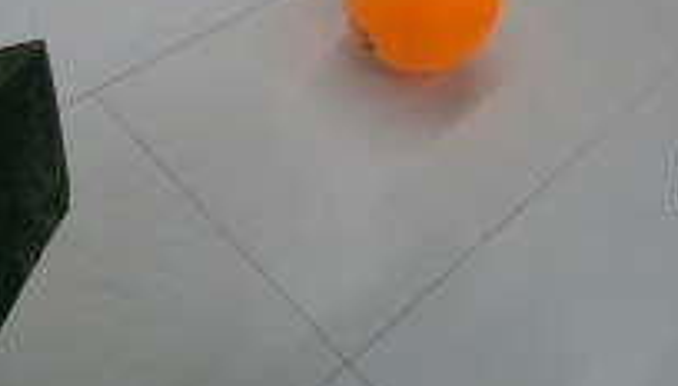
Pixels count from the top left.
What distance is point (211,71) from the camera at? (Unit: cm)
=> 18.5 cm or so.
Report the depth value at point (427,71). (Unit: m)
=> It's 0.181 m away.
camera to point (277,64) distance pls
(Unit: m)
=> I'd estimate 0.189 m.
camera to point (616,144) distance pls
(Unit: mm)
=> Somewhere near 188 mm.
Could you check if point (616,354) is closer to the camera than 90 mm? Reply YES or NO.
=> NO
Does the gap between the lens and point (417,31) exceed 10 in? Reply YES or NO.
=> NO
